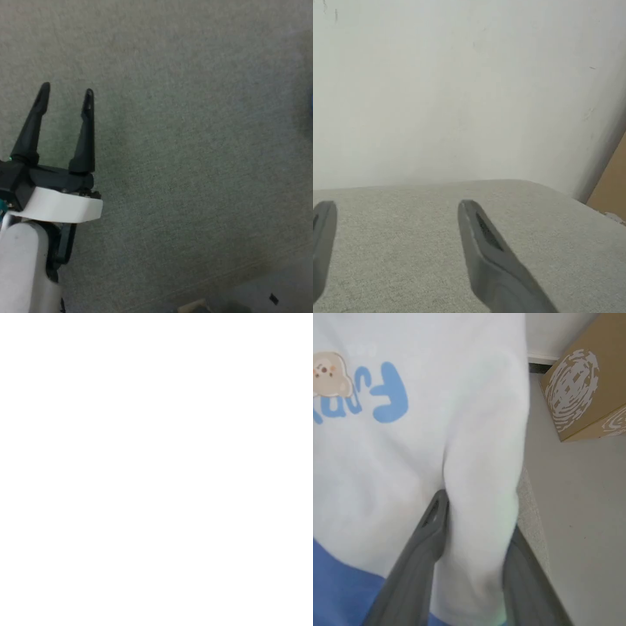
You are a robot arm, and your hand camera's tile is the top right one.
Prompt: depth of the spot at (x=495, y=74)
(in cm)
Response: Somewhere near 63.5 centimetres.

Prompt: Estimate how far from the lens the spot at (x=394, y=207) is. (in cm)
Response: 34.8 centimetres, roughly.

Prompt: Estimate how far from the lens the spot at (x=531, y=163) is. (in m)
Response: Roughly 0.866 metres from the viewpoint.

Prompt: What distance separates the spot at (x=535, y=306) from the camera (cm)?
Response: About 6.6 centimetres.

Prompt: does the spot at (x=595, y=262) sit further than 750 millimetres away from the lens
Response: no

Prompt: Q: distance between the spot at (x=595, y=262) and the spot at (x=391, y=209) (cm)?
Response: ~22.1 centimetres

